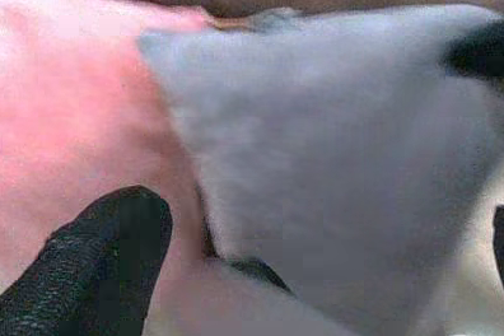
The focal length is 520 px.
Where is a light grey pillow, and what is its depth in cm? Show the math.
Position in the image: (343, 149)
Edges: (144, 56), (477, 194)
Span in the image = √((477 - 144)² + (194 - 56)²) = 360 px
True span ≈ 26.9 cm
Distance from the camera = focal length · true span / span in the image = 520 · 26.9 / 360 = 38.9 cm
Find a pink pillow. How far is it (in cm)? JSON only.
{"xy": [57, 120], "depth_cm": 40.7}
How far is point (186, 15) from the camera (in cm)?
39.9
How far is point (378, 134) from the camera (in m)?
0.365
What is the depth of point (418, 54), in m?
0.339
